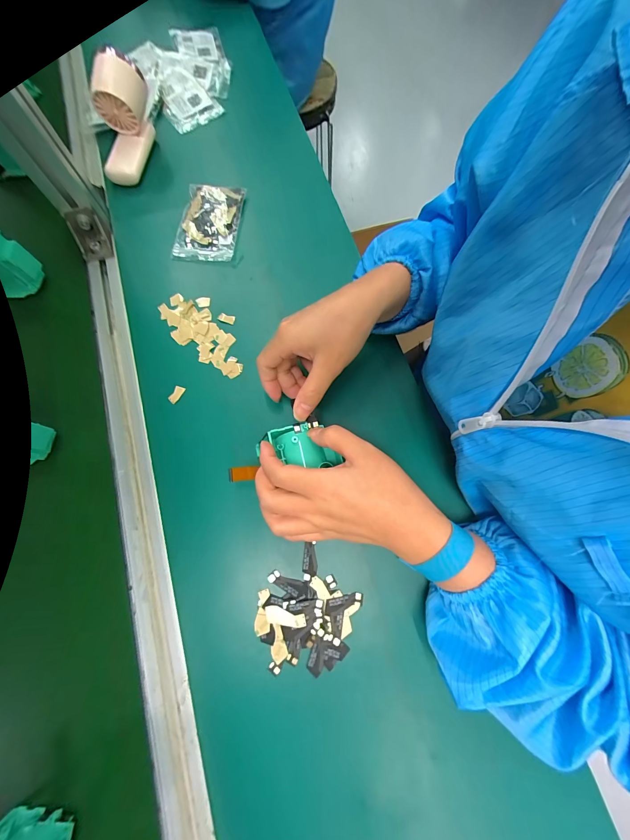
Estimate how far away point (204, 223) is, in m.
0.387
